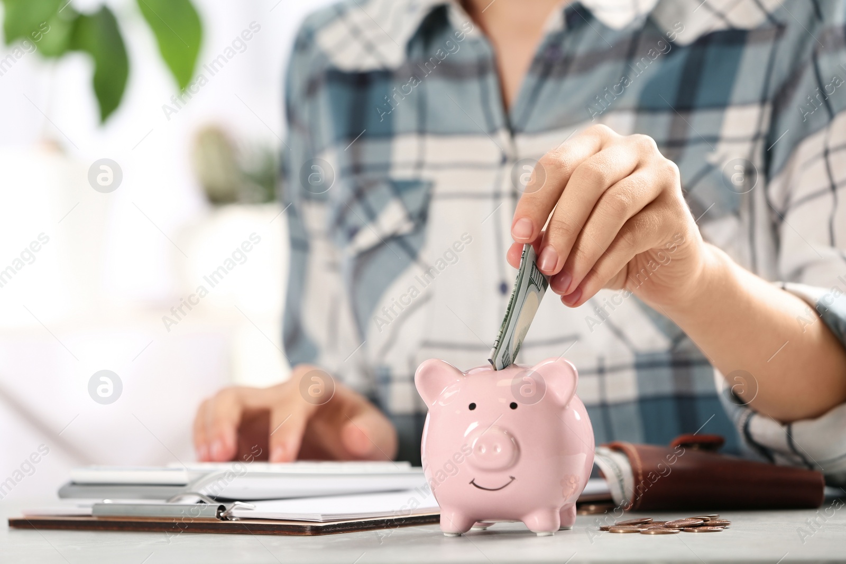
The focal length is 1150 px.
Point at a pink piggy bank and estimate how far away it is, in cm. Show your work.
Position in the image: (504, 445)
Edges: (418, 369), (575, 507)
Size in pixels = sqrt((575 - 418)^2 + (507 - 369)^2) = 209 px
Actual size ≈ 11.0 cm
Distance = focal length * actual size / size in pixels = 1150 * 11.0 / 209 = 60.5 cm
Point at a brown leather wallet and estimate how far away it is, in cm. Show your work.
Position in the image: (714, 479)
Edges: (606, 445), (824, 490)
Size in pixels = sqrt((824 - 606)^2 + (490 - 445)^2) = 223 px
Actual size ≈ 13.2 cm
Distance = focal length * actual size / size in pixels = 1150 * 13.2 / 223 = 68.1 cm
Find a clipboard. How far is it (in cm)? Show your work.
Position in the image: (205, 520)
Edges: (8, 520), (438, 520)
Size in pixels = 438 - 8 = 430 px
Actual size ≈ 24.1 cm
Distance = focal length * actual size / size in pixels = 1150 * 24.1 / 430 = 64.5 cm
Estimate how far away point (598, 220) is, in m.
0.608
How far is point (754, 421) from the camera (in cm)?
77.7
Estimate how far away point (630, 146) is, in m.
0.634
